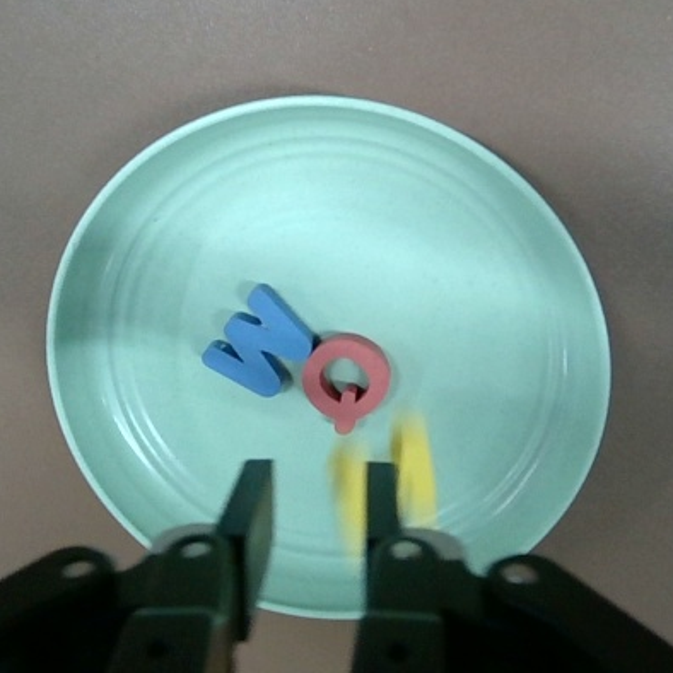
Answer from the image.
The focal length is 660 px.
Input: How far must you still advance to be level with the mint plate at (491,248)?
Output: 3 inches
Input: My fingers need to get to the blue letter at (257,345). Left or right, up or down, forward or back, by how much each?
Output: Left by 1 inch, up by 1 inch, forward by 3 inches
Input: Along the approach vector, what's the offset from the TCP to the red letter at (349,381)?
Output: 4 inches
Input: right of the claw: the mint plate at (491,248)? (Y/N)
Output: Y
